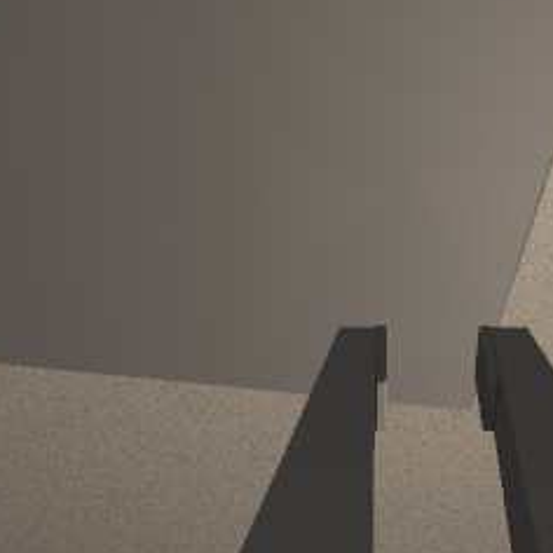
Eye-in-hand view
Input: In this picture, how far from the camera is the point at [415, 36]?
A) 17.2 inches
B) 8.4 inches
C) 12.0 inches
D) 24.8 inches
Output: C)
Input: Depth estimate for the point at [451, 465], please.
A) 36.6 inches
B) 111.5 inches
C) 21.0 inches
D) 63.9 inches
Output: D)
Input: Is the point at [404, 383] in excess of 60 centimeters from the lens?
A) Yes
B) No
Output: B)
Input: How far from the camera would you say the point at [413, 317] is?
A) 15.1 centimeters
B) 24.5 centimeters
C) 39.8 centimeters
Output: C)
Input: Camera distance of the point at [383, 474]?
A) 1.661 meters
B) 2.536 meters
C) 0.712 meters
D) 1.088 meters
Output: A)
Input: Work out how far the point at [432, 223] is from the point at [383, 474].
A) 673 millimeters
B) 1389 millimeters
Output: B)
